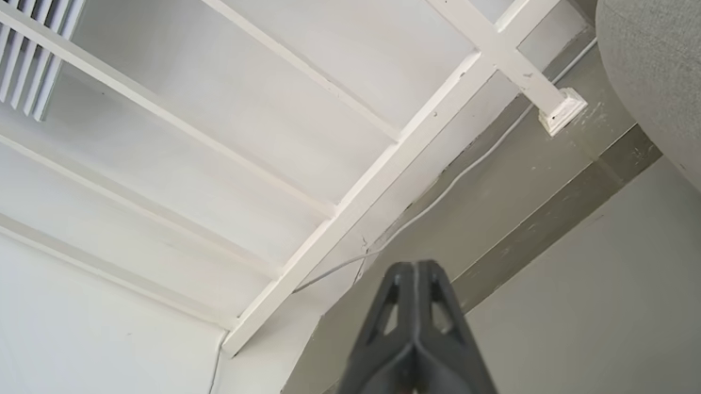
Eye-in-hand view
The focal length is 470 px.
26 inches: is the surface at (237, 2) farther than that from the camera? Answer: Yes
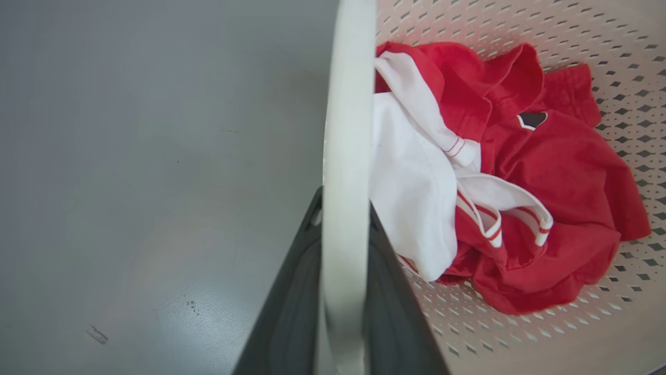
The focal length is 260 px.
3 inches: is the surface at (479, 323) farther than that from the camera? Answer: Yes
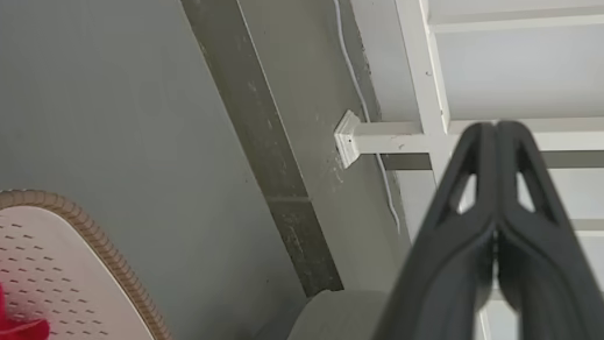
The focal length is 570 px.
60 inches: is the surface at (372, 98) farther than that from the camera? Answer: No
